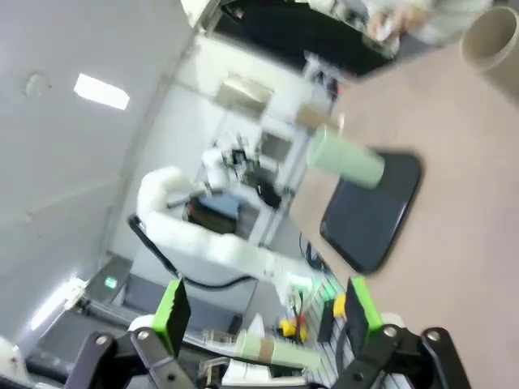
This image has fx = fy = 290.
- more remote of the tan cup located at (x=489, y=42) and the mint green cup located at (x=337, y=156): mint green cup
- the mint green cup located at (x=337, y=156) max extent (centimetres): 17
